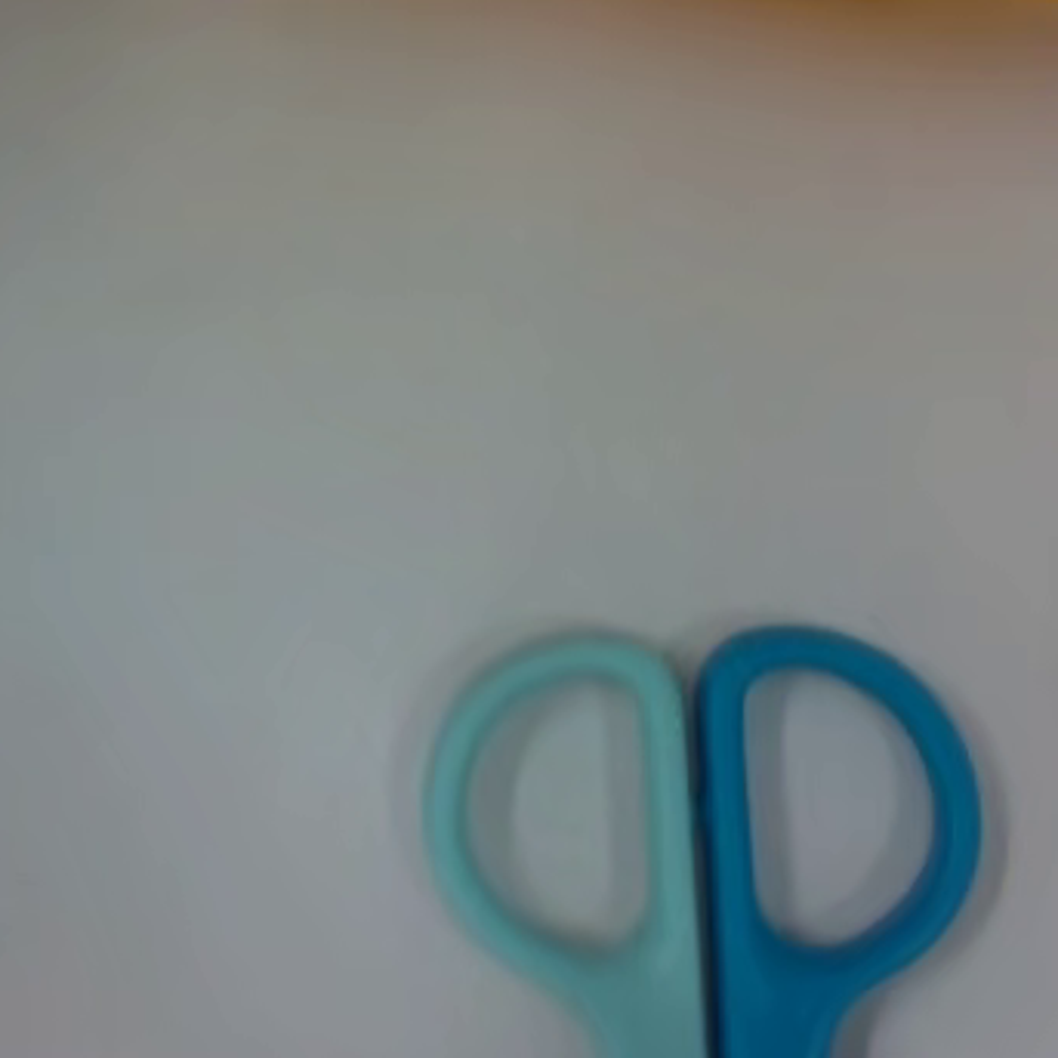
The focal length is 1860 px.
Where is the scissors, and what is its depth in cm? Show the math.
Position in the image: (781, 994)
Endpoints: (430, 857), (979, 857)
Apparent size = 979 - 430 = 549 px
Physical size ≈ 5.2 cm
Distance from the camera = focal length × physical size / apparent size = 1860 × 5.2 / 549 = 17.6 cm
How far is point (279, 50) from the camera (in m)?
0.203
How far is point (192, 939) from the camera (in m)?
0.190
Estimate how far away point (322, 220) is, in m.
0.200
